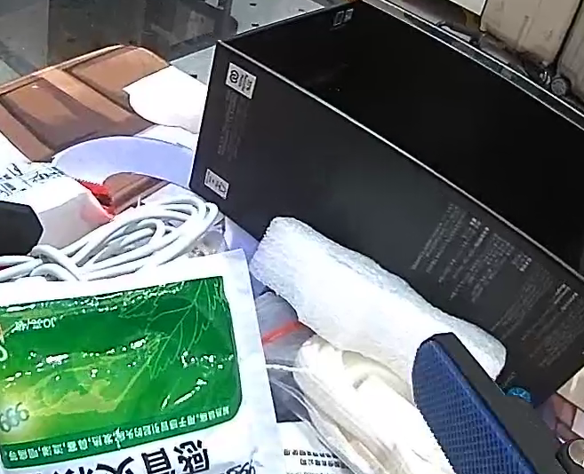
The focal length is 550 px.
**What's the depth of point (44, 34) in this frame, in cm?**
~35.0 centimetres

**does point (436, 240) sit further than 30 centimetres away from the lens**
No

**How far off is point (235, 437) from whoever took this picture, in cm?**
~13.9 centimetres

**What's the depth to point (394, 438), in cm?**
~14.7 centimetres

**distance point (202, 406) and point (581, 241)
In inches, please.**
~8.4 inches

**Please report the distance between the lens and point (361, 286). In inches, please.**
~6.7 inches

